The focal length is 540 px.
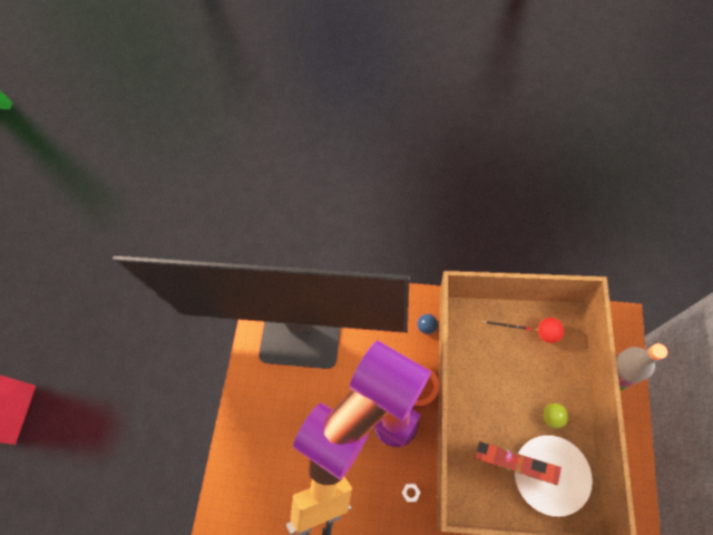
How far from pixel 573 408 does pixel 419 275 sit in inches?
46.67

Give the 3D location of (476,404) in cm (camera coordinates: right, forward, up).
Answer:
(31.3, 139.8, -35.6)

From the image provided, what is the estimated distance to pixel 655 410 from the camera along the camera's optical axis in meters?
1.627

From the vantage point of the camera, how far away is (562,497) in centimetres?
129.3

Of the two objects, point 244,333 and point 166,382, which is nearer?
point 244,333

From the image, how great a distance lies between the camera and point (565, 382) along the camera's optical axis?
1.401 meters

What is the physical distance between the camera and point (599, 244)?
2.476 m

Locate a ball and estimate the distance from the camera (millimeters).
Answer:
[427, 323], 1437 millimeters

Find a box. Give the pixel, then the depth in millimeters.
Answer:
[518, 463], 1224 millimeters

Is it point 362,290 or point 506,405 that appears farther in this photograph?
point 506,405

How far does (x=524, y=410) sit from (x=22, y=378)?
7.298 ft

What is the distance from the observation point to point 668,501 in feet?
4.916

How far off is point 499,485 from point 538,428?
0.571 ft

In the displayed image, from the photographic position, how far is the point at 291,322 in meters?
1.369

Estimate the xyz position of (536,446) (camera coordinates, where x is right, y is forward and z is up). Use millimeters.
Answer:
(448, 1333, -445)

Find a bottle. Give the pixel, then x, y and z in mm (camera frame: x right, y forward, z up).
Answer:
(637,365), at (625, 1189, -216)

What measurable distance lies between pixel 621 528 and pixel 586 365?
40.1 cm

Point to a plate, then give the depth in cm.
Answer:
(570, 478), 130.8 cm

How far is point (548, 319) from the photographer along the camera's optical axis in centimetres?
141.5

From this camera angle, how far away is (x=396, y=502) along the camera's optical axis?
1.324 m

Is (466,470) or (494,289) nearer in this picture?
(466,470)
